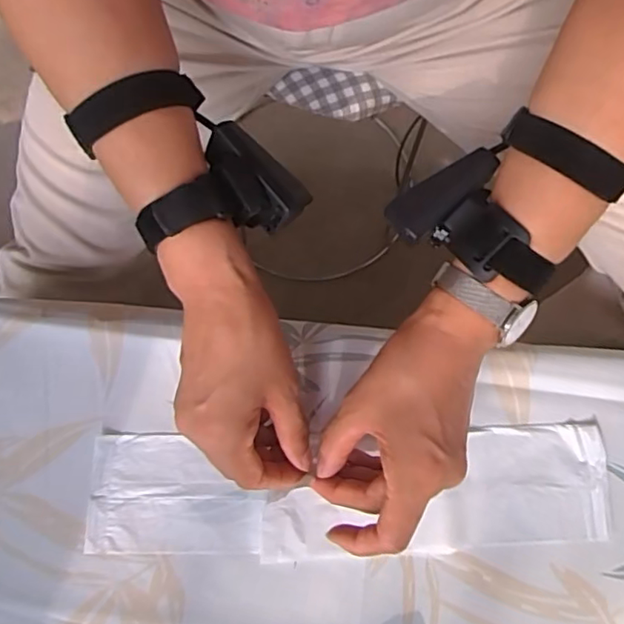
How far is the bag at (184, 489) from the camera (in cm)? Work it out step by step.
Endpoints: (90, 493), (266, 493)
True size ≈ 12.1 cm
Size in pixels = 266 - 90 = 176 px
Focal length ≈ 590 px
Depth = focal length × true size / size in pixels = 590 × 12.1 / 176 = 40.6 cm
